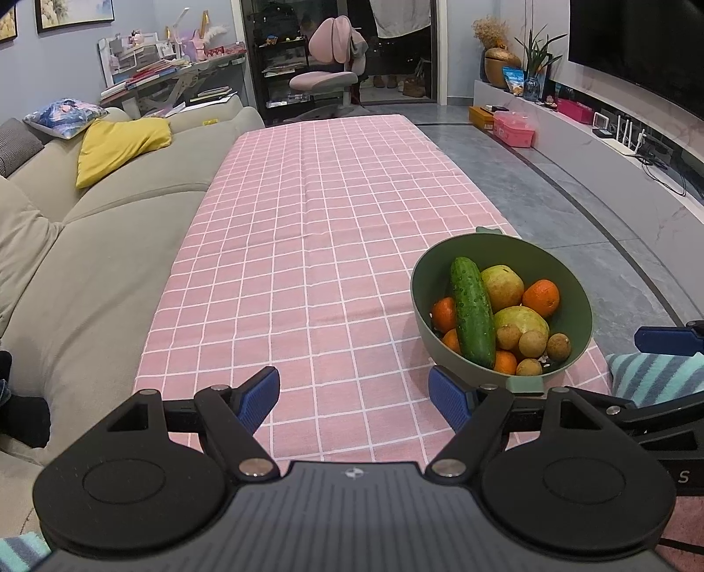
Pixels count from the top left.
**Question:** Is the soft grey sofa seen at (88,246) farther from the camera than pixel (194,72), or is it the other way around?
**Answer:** pixel (194,72)

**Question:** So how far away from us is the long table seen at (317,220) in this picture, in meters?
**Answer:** 0.558m

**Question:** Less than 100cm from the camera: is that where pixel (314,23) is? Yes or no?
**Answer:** no

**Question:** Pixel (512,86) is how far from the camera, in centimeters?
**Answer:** 183.7cm

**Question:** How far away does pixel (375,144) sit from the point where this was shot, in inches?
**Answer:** 31.8in

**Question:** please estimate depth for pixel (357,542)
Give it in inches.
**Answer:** 1.6in

